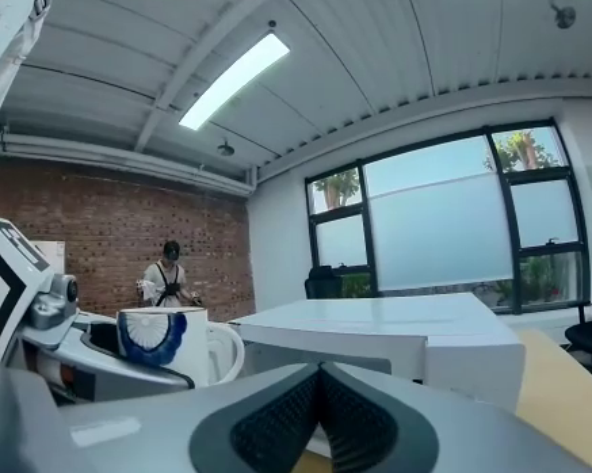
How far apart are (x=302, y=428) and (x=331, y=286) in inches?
94.80

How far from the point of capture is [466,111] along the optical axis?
1.736 meters

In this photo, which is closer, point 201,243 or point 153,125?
point 153,125

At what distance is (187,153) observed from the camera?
2.814 m

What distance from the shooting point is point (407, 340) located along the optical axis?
0.185 meters

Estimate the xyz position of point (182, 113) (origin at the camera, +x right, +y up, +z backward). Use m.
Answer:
(-1.276, 1.392, -2.062)

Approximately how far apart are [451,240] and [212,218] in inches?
133.82

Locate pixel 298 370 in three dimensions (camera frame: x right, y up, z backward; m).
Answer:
(0.000, -0.067, -0.090)

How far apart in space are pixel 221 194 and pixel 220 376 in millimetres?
3503

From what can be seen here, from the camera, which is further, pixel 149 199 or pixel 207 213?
pixel 207 213

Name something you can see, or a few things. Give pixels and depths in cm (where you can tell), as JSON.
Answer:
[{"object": "microwave", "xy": [390, 328], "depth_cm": 21.9}, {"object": "cup", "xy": [170, 338]}]

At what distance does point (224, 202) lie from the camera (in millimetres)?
3511

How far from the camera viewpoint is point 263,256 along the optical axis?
355.2 centimetres

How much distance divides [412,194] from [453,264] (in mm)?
975

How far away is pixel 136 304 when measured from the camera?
223.7 cm

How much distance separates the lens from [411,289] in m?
2.154

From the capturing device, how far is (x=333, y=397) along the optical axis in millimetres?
78

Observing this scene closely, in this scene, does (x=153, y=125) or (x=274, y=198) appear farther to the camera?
(x=274, y=198)
